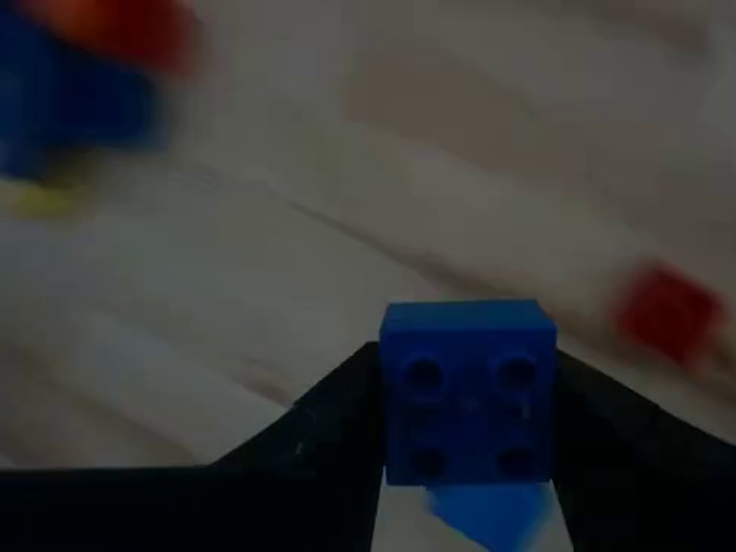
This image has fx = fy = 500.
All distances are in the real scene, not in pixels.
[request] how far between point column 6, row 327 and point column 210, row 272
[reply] Close to 12.1 centimeters.
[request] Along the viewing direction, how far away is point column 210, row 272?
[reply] Around 25.2 centimeters.
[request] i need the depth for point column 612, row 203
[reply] 20.6 centimeters.
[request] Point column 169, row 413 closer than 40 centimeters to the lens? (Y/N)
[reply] Y
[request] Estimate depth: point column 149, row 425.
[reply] It's roughly 26.1 centimeters from the lens.
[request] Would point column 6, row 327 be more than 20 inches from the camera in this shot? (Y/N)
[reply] N
